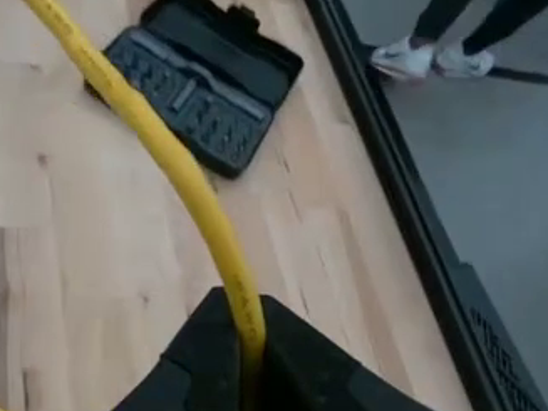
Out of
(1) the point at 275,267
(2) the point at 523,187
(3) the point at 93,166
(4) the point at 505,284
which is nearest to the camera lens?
(3) the point at 93,166

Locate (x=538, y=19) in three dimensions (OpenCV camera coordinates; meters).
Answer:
(1.288, -0.917, 2.918)

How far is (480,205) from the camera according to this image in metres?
1.918

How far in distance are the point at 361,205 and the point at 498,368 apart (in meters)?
0.176

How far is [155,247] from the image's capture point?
398 millimetres

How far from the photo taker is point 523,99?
2.418m

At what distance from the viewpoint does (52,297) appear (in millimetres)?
342

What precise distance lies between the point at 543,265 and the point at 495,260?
20.7 cm

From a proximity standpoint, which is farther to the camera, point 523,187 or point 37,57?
point 523,187

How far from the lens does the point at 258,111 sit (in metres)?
0.496

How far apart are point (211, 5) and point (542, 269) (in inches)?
65.75

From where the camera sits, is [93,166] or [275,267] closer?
[93,166]

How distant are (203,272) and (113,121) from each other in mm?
149

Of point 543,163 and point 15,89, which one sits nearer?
point 15,89

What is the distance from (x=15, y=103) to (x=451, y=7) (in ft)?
6.134

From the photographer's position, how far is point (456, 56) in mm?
2264

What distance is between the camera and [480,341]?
18.53 inches

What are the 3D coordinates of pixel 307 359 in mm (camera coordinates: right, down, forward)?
(4, 22, 77)

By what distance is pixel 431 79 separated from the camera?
220.8 centimetres

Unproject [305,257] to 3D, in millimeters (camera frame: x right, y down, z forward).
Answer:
(24, 43, 459)

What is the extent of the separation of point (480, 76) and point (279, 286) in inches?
85.23

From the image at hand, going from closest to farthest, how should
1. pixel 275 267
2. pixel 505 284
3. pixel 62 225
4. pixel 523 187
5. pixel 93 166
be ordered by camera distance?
1. pixel 62 225
2. pixel 93 166
3. pixel 275 267
4. pixel 505 284
5. pixel 523 187

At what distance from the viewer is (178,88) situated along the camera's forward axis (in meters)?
0.469
